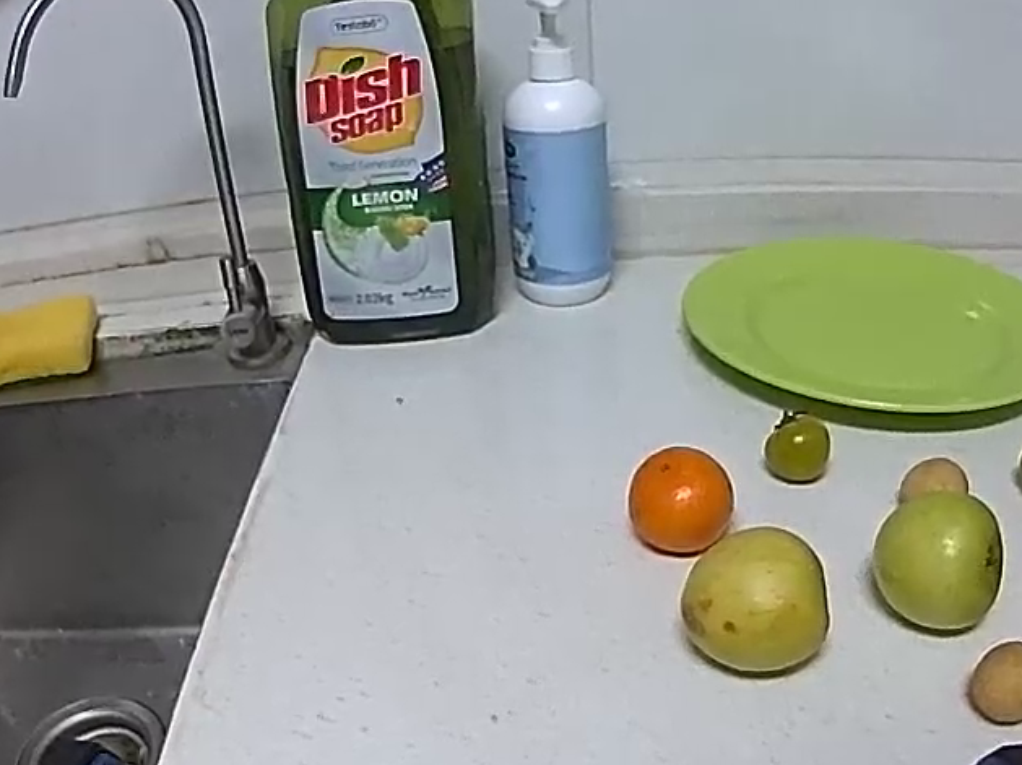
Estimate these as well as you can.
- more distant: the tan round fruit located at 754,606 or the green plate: The green plate.
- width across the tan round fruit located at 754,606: 5cm.
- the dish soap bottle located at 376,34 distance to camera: 47cm.
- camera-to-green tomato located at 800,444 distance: 42cm.
